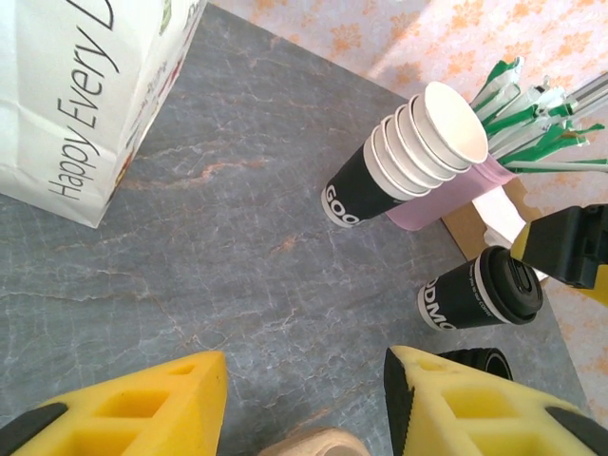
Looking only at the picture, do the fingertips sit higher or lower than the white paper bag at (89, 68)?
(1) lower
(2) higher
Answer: (1)
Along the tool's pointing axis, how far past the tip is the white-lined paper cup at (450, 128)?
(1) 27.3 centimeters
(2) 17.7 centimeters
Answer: (1)
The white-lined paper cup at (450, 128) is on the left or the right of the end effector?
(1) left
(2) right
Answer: (2)
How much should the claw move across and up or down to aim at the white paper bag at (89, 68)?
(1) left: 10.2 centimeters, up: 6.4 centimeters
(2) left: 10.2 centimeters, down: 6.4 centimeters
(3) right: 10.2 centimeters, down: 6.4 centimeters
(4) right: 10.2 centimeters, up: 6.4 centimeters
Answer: (1)
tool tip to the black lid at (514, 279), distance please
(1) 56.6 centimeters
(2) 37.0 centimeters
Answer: (2)
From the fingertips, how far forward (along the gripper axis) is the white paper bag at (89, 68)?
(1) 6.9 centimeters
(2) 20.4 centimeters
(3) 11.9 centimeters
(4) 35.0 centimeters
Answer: (3)
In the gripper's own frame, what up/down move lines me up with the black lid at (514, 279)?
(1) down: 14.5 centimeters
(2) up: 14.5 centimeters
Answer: (1)
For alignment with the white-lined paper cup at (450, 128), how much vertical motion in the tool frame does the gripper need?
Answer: Up: 0.8 centimeters
